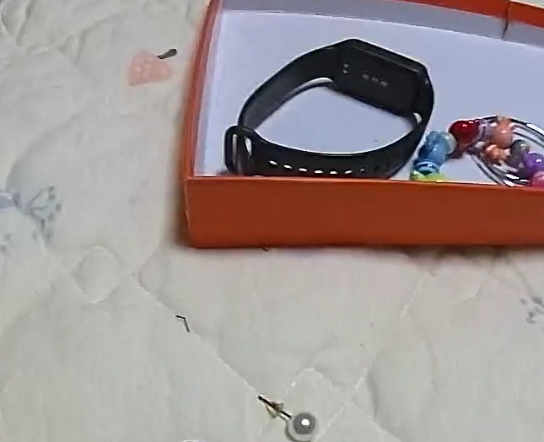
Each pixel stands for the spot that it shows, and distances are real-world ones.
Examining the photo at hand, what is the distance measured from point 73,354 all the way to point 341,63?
17.7 centimetres

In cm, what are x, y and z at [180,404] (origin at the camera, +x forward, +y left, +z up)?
(13.5, 2.7, -4.9)

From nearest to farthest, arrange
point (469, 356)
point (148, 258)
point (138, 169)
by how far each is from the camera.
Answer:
1. point (469, 356)
2. point (148, 258)
3. point (138, 169)

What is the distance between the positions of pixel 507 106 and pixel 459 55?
5.4 cm

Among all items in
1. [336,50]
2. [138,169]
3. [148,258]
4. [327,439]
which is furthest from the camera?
[336,50]

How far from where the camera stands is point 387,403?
0.14 m

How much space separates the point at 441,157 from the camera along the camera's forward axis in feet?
0.69

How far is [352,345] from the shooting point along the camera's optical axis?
0.15 meters

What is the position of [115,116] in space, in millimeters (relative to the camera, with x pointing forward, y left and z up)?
(226, 72, 48)

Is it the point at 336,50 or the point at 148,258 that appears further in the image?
the point at 336,50

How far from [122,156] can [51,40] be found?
0.12m

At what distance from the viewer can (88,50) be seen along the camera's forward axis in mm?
263

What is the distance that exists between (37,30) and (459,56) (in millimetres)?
252

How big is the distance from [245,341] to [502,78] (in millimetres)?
225

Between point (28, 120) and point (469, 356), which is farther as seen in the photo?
point (28, 120)

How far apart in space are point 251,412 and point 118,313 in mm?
52

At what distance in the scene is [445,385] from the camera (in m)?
0.14

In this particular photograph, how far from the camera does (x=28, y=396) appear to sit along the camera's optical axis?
13.1 cm

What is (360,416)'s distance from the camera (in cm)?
13.7

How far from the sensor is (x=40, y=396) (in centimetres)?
13.1

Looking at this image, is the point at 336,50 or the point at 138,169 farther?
the point at 336,50

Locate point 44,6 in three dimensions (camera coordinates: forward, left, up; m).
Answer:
(0.293, 0.152, 0.140)

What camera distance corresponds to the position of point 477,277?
177 mm
